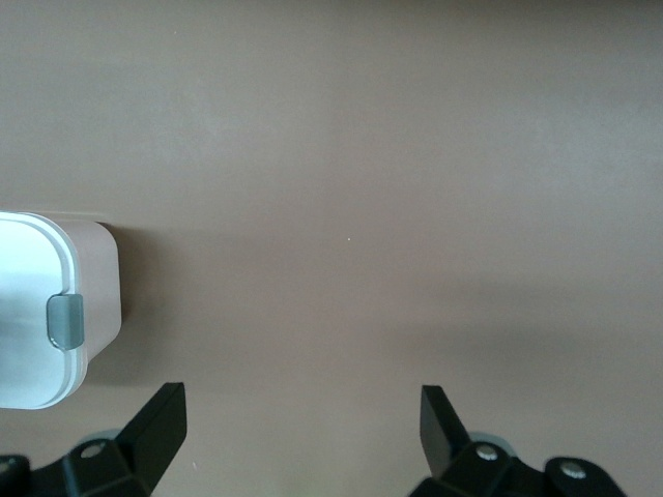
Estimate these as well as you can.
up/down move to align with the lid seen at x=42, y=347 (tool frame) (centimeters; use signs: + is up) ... -8.8
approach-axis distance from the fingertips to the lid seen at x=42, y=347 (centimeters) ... 29.5
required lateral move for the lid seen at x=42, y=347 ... left
